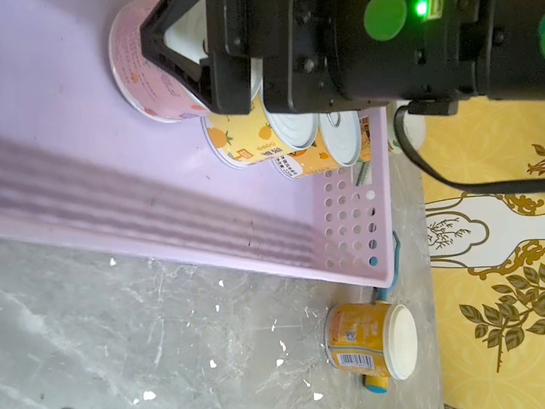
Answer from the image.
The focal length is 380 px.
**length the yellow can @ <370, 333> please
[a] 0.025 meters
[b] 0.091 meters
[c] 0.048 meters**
[b] 0.091 meters

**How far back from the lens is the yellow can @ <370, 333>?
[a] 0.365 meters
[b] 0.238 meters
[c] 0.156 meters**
[a] 0.365 meters

